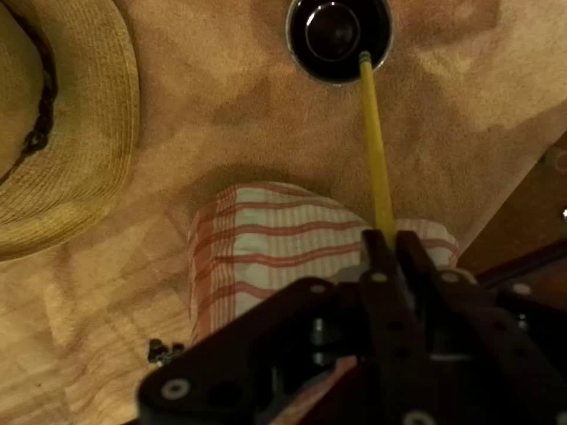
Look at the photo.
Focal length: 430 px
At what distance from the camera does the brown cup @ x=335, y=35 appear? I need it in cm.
Somewhere near 36.6 centimetres.
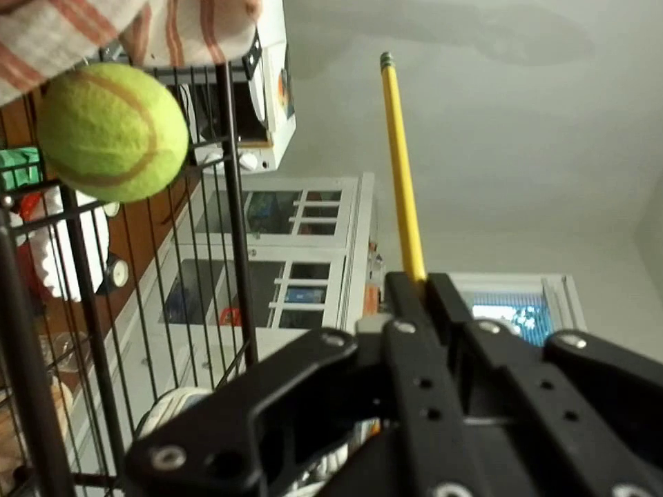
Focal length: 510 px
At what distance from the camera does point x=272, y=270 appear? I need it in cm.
Somewhere near 225.9 centimetres.
